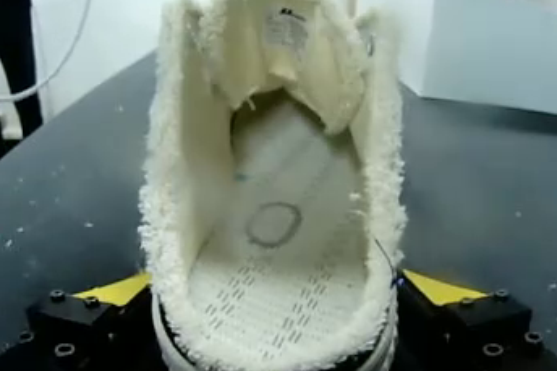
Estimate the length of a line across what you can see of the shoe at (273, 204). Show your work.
True span ≈ 7.1 cm
Opposite edges: (141, 204), (399, 204)
Span in pixels = 399 - 141 = 258 px
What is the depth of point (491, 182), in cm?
20.4
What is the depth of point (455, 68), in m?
0.352
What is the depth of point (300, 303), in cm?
10.6
